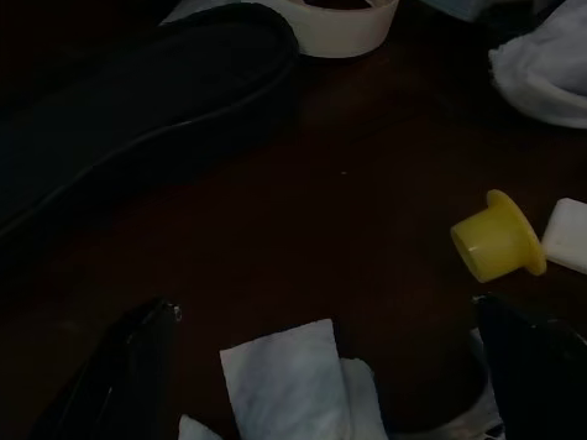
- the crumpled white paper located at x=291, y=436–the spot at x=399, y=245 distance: 11.1 centimetres
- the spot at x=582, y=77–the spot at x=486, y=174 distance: 8.0 centimetres
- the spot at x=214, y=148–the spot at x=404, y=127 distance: 11.0 centimetres
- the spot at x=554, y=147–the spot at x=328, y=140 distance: 12.8 centimetres
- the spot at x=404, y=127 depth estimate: 29.3 centimetres
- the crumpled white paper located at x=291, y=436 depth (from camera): 16.0 centimetres
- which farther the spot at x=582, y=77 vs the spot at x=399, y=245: the spot at x=582, y=77
